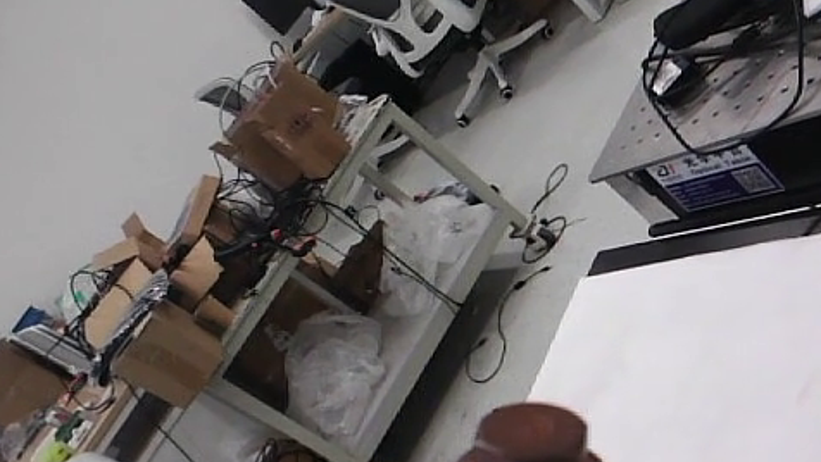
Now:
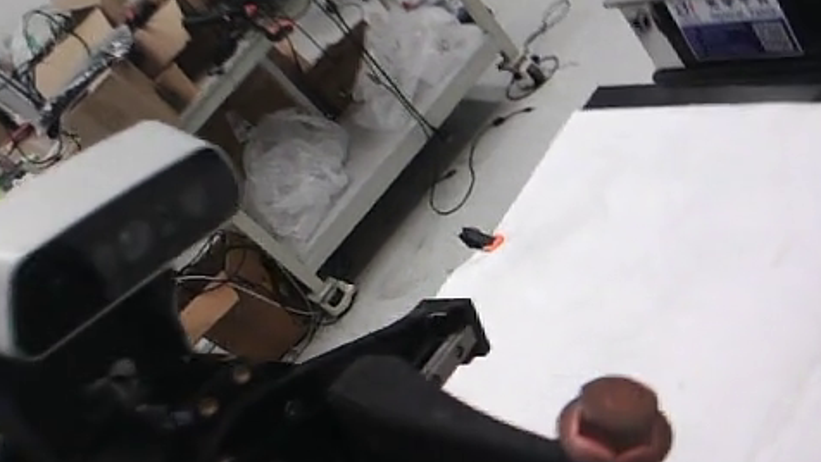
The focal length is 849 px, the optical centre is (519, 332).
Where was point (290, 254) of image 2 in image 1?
[340, 450]
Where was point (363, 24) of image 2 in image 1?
[380, 224]
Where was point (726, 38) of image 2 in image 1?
[709, 188]
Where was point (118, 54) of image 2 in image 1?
[157, 297]
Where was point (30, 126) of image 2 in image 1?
[84, 376]
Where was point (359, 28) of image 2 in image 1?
[377, 228]
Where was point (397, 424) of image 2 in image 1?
moved
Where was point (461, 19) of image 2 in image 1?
[469, 202]
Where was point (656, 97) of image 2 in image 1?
[654, 253]
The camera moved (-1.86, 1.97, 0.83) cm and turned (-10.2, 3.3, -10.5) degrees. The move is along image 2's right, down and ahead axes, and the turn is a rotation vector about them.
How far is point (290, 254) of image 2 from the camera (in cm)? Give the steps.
Same point in image 1: (340, 450)
Lens distortion: small
Without the rotation = (340, 450) rotated by (10.2, -3.3, 10.5) degrees = (285, 260)
Parallax in y = 260 - 254 = 6 px, too small to triangulate
Estimated depth ≈ 243.2 cm
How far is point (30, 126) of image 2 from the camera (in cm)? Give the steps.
Same point in image 1: (84, 376)
Lens distortion: small
Without the rotation = (84, 376) rotated by (10.2, -3.3, 10.5) degrees = (27, 135)
Parallax in y = 135 - 126 = 9 px, too small to triangulate
Estimated depth ≈ 257.9 cm
